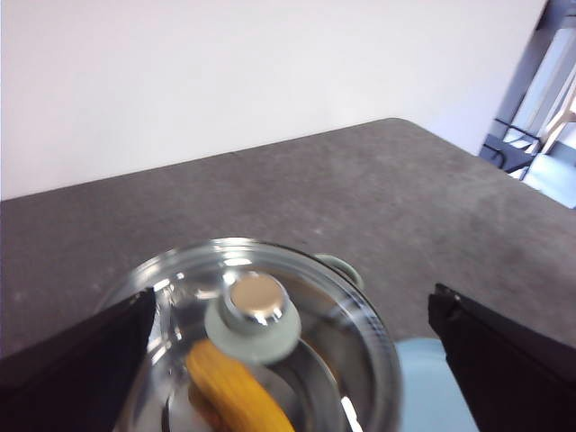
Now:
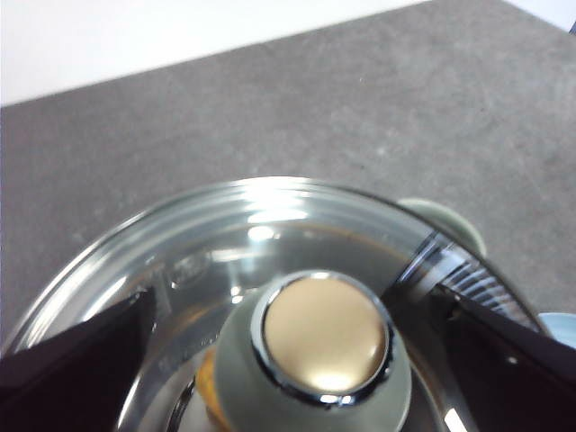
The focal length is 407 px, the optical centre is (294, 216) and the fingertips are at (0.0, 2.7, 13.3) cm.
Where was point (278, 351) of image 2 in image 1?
[237, 304]
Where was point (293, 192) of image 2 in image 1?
[250, 247]
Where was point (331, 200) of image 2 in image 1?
[272, 253]
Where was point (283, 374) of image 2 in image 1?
[239, 312]
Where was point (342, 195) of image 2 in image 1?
[279, 250]
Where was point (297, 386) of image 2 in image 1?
[245, 315]
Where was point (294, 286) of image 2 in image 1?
[245, 280]
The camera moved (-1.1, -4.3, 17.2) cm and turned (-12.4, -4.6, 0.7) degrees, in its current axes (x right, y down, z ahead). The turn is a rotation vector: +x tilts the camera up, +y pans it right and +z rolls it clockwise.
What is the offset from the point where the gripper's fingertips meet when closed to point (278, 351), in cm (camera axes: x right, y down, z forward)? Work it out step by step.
In image 1: (237, 304)
Lens distortion: small
Without the rotation = (237, 304) rotated by (12.4, 4.6, -0.7) degrees = (272, 215)
Disparity in y = 215 - 351 = -136 px
Pixels from centre = 215 - 216 = -1 px
Depth = (focal length * move down - pixels from centre * move ahead) / disparity = (407 * (-4.3) - (-1) * 17.2) / (-136) = (-1750.1 - (-17.2)) / (-136) = -1732.9 / (-136) = 12.7 cm
Right of the camera = (x - centre x) * depth / focal length = (278 - 294) * 12.7 / 407 = -0.5 cm
Down from the camera = (y - centre y) * depth / focal length = (351 - 216) * 12.7 / 407 = 4.2 cm
Offset = (right, down, depth) - fingertips = (-0.5, 4.2, 12.7) - (0.0, 2.7, 13.3) = (-0.5, 1.5, -0.6) cm
Is that point where the fingertips would close? maybe
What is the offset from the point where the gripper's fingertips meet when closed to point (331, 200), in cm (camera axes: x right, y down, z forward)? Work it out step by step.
In image 1: (272, 253)
Lens distortion: small
Without the rotation = (272, 253) rotated by (12.4, 4.6, -0.7) degrees = (305, 165)
Disparity in y = 165 - 200 = -35 px
Pixels from centre = 165 - 216 = -51 px
Depth = (focal length * move down - pixels from centre * move ahead) / disparity = (407 * (-4.3) - (-51) * 17.2) / (-35) = (-1750.1 - (-877.2)) / (-35) = -872.9 / (-35) = 24.9 cm
Right of the camera = (x - centre x) * depth / focal length = (331 - 294) * 24.9 / 407 = 2.3 cm
Down from the camera = (y - centre y) * depth / focal length = (200 - 216) * 24.9 / 407 = -1.0 cm
Offset = (right, down, depth) - fingertips = (2.3, -1.0, 24.9) - (0.0, 2.7, 13.3) = (2.3, -3.7, 11.6) cm
Is that point where the fingertips would close? no
